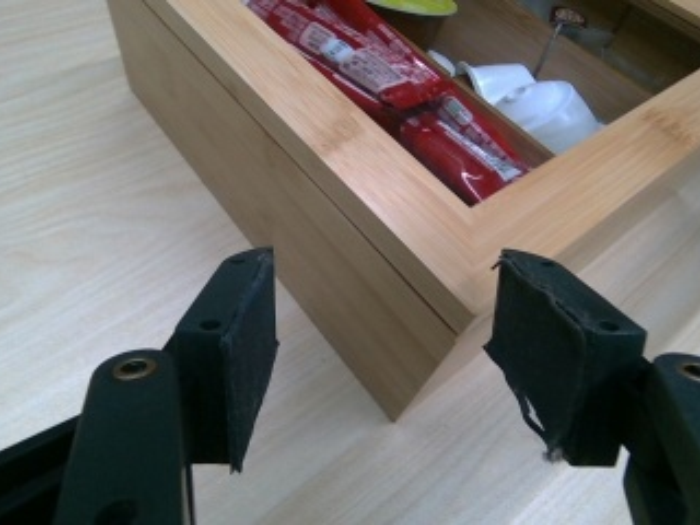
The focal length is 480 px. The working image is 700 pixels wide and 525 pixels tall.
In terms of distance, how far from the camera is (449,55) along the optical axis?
258 mm

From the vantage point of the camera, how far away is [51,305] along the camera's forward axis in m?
0.19

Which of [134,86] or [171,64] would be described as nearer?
[171,64]

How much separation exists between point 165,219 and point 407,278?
139 mm

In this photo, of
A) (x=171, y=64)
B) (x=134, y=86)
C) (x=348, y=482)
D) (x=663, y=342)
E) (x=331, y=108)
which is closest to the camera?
(x=331, y=108)

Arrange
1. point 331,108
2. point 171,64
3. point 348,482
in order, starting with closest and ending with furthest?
point 331,108
point 348,482
point 171,64

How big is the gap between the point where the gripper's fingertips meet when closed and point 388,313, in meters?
0.03

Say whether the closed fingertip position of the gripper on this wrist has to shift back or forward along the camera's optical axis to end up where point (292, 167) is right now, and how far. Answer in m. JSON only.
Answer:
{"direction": "forward", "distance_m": 0.037}

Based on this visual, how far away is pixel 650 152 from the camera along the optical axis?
0.508 feet

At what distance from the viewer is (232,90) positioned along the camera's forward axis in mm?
160

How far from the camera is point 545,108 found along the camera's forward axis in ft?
0.58

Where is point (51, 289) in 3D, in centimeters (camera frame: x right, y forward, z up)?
(-12.2, 19.2, -1.1)

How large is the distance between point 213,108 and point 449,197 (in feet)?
0.33

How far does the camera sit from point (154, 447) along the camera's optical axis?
56 millimetres

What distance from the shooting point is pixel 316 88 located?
5.94 inches

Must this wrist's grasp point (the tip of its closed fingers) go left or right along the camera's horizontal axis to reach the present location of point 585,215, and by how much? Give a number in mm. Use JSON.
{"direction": "right", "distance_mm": 58}

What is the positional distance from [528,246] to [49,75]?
27.6cm

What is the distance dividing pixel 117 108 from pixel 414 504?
9.55 inches

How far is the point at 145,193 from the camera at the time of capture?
226 millimetres

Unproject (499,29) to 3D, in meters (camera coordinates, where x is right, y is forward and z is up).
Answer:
(0.075, 0.236, 0.116)

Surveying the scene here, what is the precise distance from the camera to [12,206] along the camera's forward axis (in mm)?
212

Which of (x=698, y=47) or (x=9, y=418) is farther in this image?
(x=698, y=47)

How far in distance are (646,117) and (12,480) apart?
7.78 inches

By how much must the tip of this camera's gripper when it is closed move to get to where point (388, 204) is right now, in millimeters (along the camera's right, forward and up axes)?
(1, 14, 23)

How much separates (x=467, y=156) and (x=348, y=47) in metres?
0.06

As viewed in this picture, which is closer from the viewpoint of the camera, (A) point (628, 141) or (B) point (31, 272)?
(A) point (628, 141)

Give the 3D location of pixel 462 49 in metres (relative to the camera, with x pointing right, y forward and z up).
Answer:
(0.060, 0.252, 0.114)
